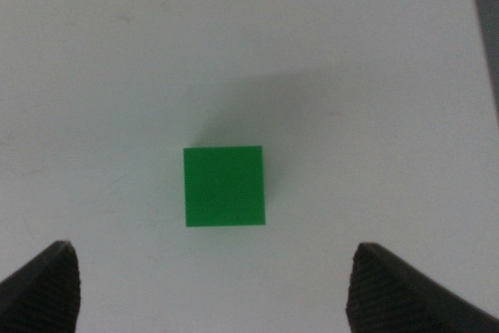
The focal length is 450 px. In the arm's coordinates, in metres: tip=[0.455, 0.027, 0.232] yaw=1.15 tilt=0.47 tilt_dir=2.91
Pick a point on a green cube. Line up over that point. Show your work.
Green cube: at (222, 186)
Going straight down, the gripper lands at: (227, 229)
Error right in the picture: about -0.001 m
Error up in the picture: about 0.028 m
Picture right, in the arm's axes = (cos(yaw), sin(yaw)) = (cos(1.15), sin(1.15)) = (0.408, 0.913)
Picture up, in the arm's axes = (-sin(yaw), cos(yaw)) = (-0.913, 0.408)
Move = error right * picture right + error up * picture up = -0.001 * (0.408, 0.913) + 0.028 * (-0.913, 0.408) = (-0.026, 0.011) m
New position = tip + move = (0.455, 0.027) + (-0.026, 0.011) = (0.429, 0.038) m
Length of the move = sqrt((-0.026)^2 + 0.011^2) = 0.028 m
Lined up already (within 0.02 m)? 0.028 >= 0.02, so no
